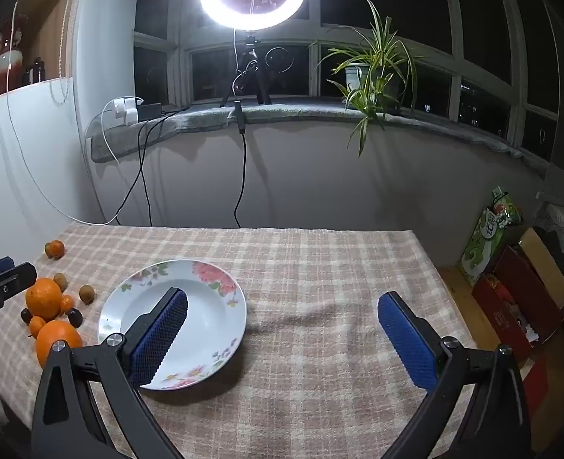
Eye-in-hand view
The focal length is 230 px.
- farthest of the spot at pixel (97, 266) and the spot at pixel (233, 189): the spot at pixel (233, 189)
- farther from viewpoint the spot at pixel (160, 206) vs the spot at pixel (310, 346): the spot at pixel (160, 206)
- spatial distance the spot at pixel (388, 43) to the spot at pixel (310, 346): 625 millimeters
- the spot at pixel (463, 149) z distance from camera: 423 millimeters
